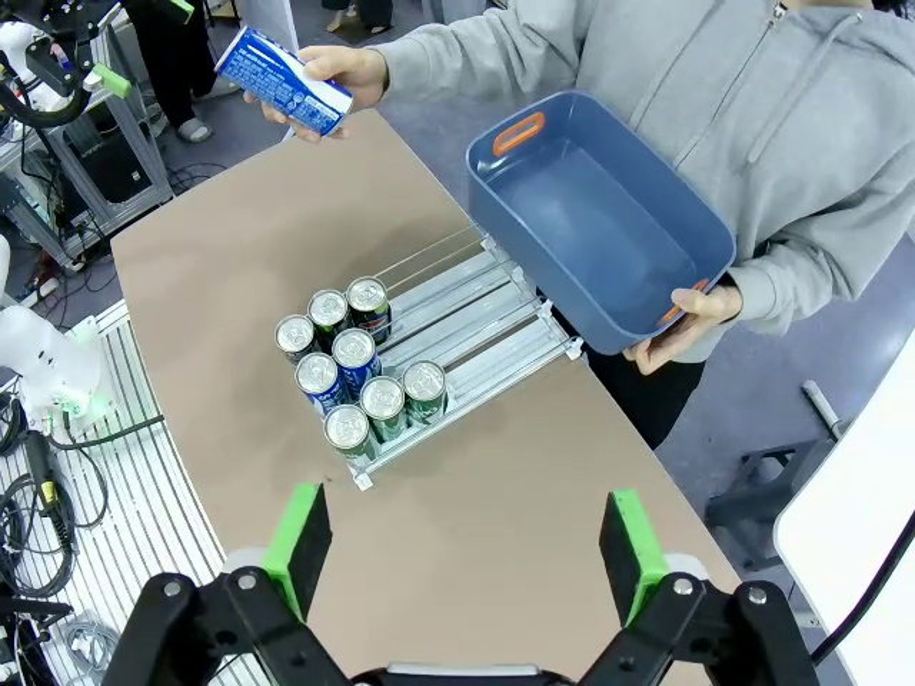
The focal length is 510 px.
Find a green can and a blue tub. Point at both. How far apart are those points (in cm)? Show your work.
Green can: pixel (423, 378), depth ≈ 59.6 cm
Blue tub: pixel (586, 207), depth ≈ 60.4 cm
Offset across the image ≈ 28.8 cm
Depth offset = 60.4 - 59.6 = 0.8 cm
Distance = √(offset across the image² + depth offset²) = √(28.8² + 0.8²) = 28.8 cm
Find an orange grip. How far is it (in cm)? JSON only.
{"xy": [529, 127], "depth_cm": 57.2}
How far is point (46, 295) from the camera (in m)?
1.696
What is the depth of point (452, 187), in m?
1.984
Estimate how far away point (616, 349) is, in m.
0.510
